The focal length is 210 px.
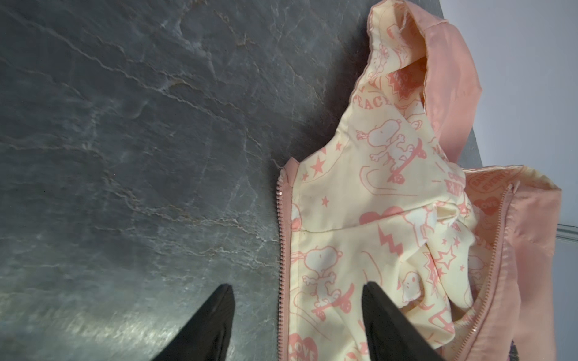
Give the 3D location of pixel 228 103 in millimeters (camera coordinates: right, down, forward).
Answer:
(-39, -48, 137)

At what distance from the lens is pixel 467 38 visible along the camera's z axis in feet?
1.112

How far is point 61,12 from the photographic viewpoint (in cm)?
9.3

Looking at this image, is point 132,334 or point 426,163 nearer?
point 132,334

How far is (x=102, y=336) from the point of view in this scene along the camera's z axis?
111mm

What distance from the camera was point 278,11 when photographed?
151 mm

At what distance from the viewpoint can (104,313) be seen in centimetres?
11.1

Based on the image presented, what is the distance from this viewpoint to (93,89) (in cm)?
10.1

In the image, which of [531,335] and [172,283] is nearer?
[172,283]

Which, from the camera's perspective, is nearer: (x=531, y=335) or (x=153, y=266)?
(x=153, y=266)

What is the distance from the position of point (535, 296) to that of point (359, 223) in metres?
0.242

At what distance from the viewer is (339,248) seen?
0.154m

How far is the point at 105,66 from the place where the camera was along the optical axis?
103 mm

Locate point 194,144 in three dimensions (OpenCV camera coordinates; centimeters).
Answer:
(-5.8, -2.1, 12.8)

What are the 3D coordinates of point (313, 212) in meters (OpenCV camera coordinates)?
(0.019, 0.022, 0.157)

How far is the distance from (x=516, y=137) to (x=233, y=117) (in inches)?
24.23

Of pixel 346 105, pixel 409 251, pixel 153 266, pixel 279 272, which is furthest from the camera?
pixel 346 105

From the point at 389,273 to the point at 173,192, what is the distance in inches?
5.89

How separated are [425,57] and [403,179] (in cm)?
15.6

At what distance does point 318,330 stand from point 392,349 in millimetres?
112

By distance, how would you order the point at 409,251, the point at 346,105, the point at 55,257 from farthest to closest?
1. the point at 346,105
2. the point at 409,251
3. the point at 55,257

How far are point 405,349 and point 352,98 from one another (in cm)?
15.6

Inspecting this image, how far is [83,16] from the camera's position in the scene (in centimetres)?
9.7
